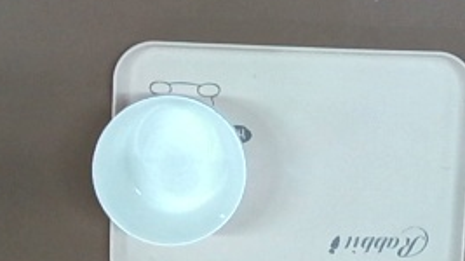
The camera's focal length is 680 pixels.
From which side should air be blown at the tray at (356, 134) to move it away from the photo's middle, left or right?
(a) left
(b) right
a
If the robot was trying to centre the tray at (356, 134), did its aim overshoot to the right?
(a) yes
(b) no
b
